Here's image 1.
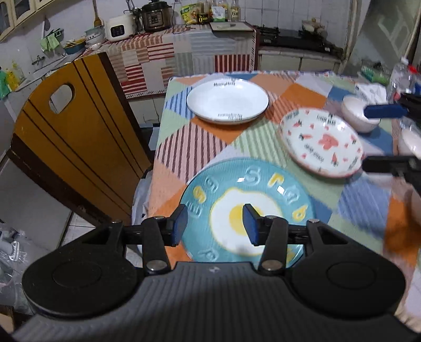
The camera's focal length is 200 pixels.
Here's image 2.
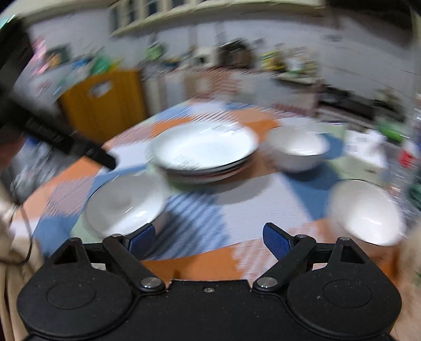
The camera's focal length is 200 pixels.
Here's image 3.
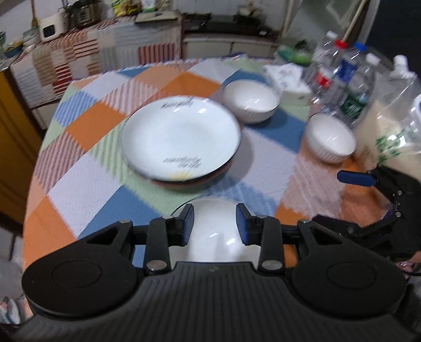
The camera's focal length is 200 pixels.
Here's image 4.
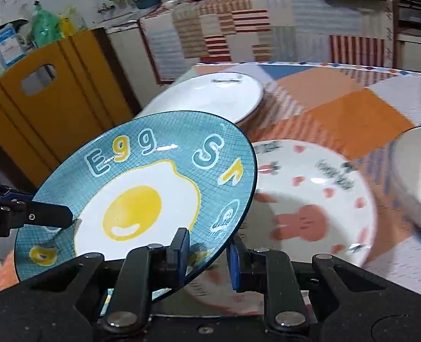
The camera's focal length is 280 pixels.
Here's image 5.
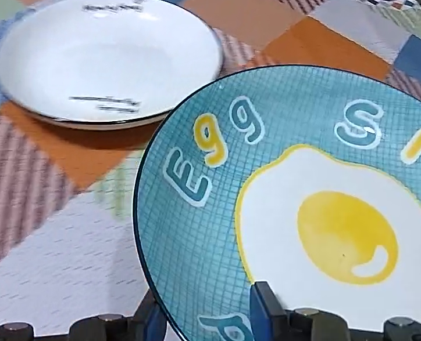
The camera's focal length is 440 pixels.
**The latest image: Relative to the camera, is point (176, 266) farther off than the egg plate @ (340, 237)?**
nope

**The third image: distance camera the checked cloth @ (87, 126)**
Roughly 38.1 cm from the viewpoint.

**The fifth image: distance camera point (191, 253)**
The depth is 16.3 cm.

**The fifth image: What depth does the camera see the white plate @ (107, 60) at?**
Estimated at 39.1 cm.

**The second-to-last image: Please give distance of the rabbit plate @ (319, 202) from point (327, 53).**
About 110.0 cm apart.

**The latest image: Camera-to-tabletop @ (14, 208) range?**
Roughly 28.1 cm.

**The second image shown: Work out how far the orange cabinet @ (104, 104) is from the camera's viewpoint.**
It's roughly 67.6 cm from the lens.

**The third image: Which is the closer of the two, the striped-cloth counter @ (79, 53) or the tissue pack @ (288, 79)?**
The tissue pack is closer to the camera.

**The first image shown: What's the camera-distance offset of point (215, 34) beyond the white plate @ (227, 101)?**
Roughly 59.8 cm farther from the camera.

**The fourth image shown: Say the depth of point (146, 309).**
Looks like 6.1 cm.

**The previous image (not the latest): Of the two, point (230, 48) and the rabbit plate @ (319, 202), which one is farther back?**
point (230, 48)

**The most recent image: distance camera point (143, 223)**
Estimated at 15.2 cm.

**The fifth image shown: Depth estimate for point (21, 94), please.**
Roughly 32.5 cm from the viewpoint.

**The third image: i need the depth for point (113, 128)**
38.4 cm or so.

